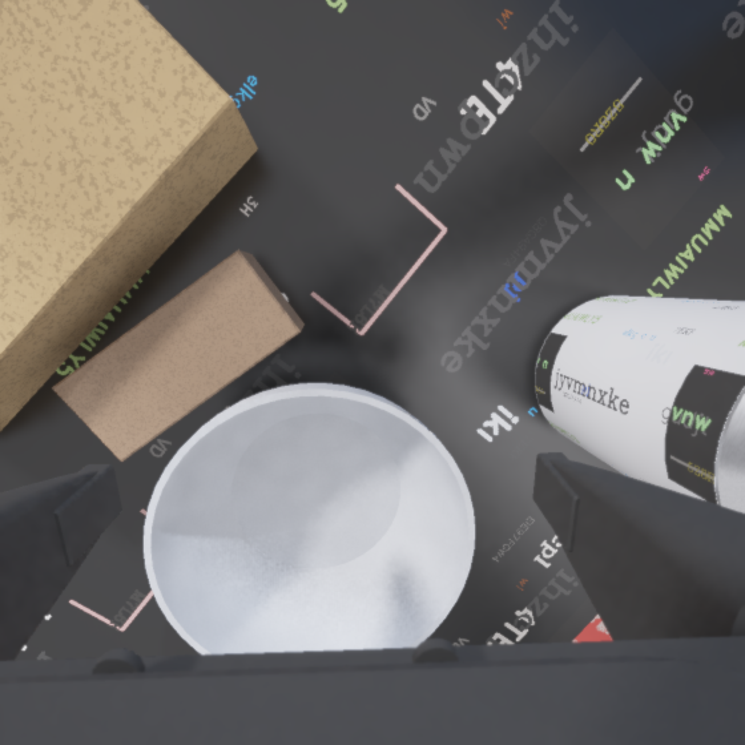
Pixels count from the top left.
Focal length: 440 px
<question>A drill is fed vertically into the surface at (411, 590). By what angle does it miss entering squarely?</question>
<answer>69°.</answer>
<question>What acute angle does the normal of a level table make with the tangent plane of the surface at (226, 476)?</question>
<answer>46°.</answer>
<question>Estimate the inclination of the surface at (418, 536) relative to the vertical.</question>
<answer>36°.</answer>
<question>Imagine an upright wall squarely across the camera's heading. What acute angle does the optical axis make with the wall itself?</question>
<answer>13°.</answer>
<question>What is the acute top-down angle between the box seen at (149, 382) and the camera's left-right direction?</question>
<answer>35°.</answer>
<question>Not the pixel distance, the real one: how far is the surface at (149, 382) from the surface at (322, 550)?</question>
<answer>11.4 cm.</answer>
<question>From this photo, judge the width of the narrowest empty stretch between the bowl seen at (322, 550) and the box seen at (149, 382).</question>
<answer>0.8 cm.</answer>
